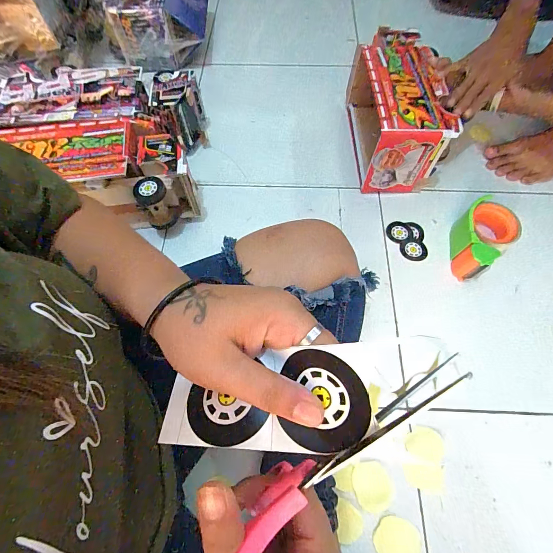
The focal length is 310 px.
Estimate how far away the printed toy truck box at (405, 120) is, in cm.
63.0
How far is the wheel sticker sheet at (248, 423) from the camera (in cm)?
15.8
